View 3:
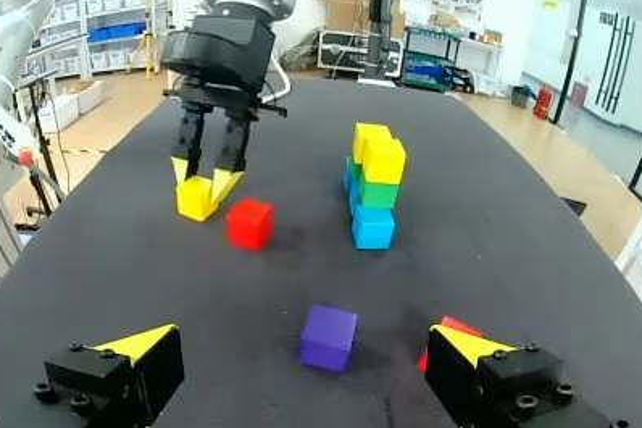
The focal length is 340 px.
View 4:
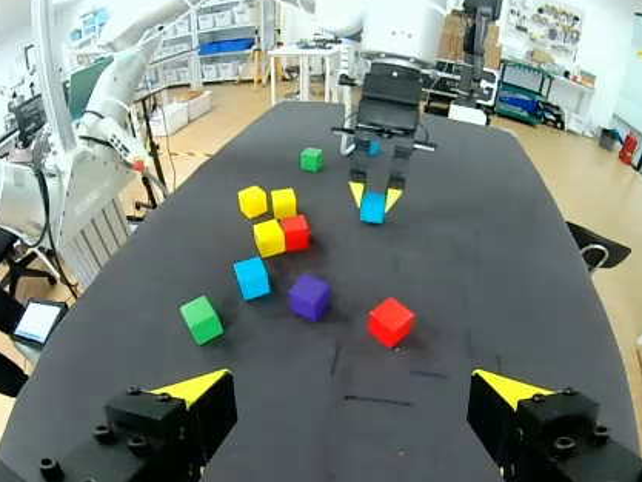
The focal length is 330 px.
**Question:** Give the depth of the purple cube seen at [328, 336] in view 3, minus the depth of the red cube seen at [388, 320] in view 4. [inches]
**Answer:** -3.9 inches

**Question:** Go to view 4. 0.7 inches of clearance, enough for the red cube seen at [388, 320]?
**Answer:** nope

